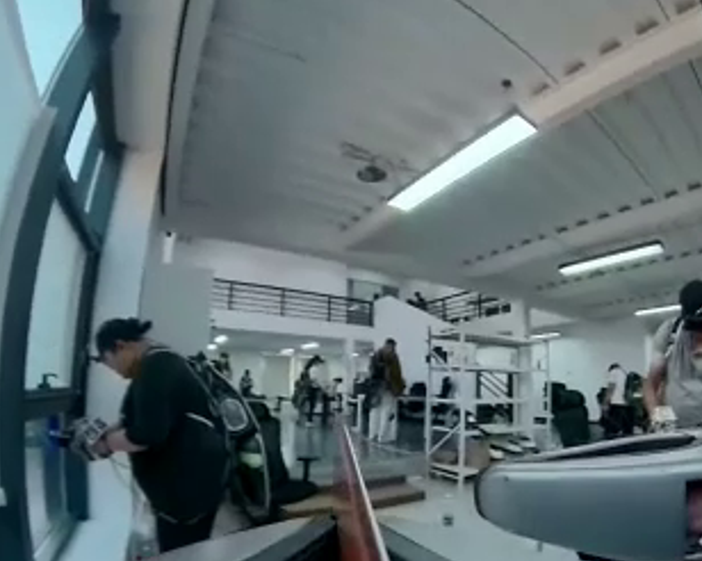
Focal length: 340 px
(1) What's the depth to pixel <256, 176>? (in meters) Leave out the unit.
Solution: 2.9
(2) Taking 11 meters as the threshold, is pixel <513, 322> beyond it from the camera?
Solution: No.
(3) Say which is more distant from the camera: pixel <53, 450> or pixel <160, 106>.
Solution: pixel <160, 106>
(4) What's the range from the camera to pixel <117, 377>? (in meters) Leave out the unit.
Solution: 1.6
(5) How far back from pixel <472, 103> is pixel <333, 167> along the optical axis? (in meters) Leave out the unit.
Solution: 0.7
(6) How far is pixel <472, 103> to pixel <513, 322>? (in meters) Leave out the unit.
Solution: 3.7
